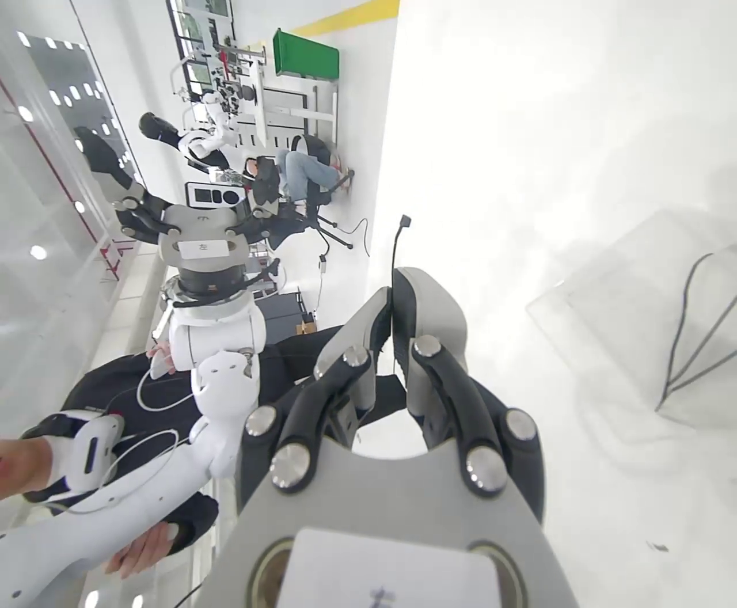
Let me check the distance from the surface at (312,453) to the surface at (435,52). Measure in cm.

36.2 cm

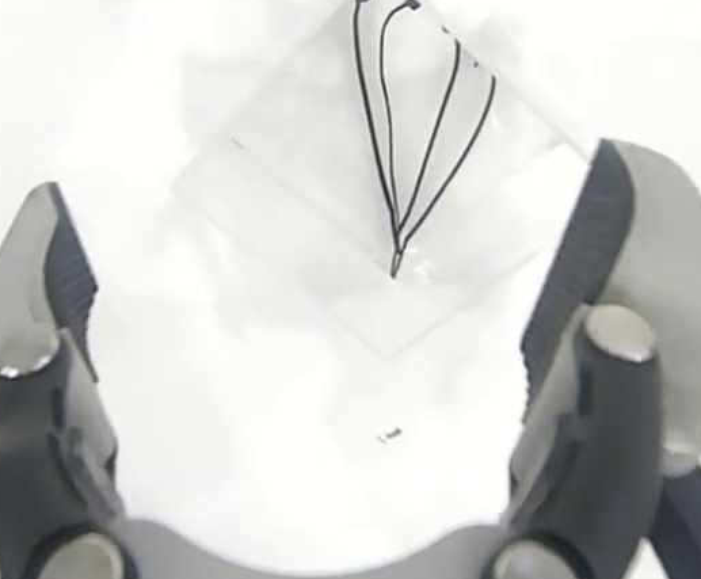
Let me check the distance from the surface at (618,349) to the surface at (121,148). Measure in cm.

18.5 cm

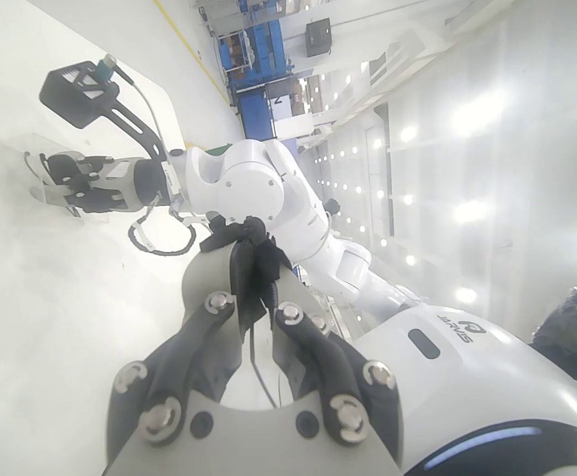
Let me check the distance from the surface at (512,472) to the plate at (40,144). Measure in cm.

72.1 cm

